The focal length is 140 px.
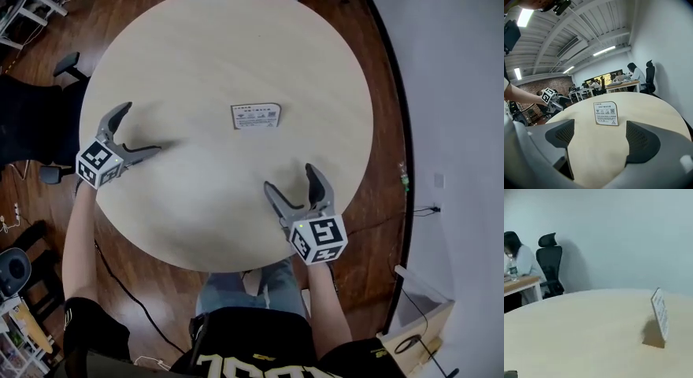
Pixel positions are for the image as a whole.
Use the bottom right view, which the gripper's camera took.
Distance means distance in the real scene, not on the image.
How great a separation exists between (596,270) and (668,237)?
918 millimetres

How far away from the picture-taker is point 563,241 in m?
1.906

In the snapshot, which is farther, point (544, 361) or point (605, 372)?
point (544, 361)

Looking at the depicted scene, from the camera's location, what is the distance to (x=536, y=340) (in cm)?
33.7

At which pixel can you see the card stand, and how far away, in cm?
[660,316], 27.8 cm

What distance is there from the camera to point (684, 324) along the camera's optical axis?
0.355m

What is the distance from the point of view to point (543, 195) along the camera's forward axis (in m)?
1.870

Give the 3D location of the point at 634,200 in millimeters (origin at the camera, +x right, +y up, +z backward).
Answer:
(354, 866, -1329)

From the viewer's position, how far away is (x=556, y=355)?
0.282 metres

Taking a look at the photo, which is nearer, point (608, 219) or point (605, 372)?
point (605, 372)

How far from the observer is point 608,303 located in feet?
1.793

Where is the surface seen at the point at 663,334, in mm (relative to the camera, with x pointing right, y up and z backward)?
(140, -109, -271)

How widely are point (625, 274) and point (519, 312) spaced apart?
1.270 meters

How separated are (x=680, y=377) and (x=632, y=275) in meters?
1.413

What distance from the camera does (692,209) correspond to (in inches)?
42.75

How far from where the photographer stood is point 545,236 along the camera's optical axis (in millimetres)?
1788

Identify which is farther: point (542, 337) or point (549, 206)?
point (549, 206)

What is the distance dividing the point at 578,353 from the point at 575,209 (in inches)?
70.42
